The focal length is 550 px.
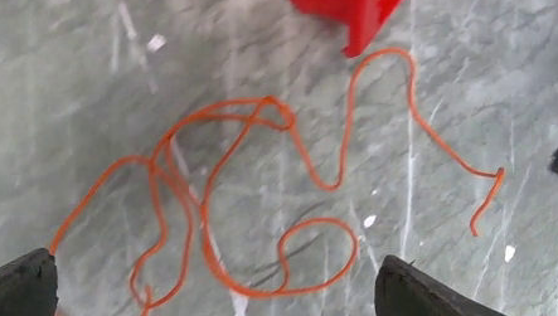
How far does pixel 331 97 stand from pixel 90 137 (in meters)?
0.121

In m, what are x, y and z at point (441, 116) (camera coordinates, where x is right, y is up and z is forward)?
(0.090, 0.023, 0.313)

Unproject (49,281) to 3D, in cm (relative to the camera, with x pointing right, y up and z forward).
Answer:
(-6.1, -3.3, 13.9)

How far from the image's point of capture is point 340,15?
0.805 ft

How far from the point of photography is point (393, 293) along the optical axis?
13.2cm

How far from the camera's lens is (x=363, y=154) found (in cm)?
29.0

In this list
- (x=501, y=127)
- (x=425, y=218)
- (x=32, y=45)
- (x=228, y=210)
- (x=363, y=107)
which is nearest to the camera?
(x=32, y=45)

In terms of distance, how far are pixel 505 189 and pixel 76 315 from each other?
0.835ft

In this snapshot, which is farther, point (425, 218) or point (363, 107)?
point (425, 218)

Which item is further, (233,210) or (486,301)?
(486,301)

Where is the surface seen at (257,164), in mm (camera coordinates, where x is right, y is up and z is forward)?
(-11, -3, 264)

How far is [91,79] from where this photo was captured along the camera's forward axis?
228 mm

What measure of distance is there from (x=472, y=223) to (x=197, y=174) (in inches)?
6.78

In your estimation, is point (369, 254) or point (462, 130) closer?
point (369, 254)

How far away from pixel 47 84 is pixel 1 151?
3.3 cm

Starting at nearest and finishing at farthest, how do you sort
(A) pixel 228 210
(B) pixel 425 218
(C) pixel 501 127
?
(A) pixel 228 210 < (B) pixel 425 218 < (C) pixel 501 127

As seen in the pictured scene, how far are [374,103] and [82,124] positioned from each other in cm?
14.9

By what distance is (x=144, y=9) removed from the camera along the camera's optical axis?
23.8 cm

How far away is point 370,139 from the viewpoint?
0.292 m

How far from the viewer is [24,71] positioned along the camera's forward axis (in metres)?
0.217

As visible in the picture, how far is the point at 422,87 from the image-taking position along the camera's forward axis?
12.05 inches

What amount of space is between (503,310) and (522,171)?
86mm

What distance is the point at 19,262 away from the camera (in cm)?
12.2
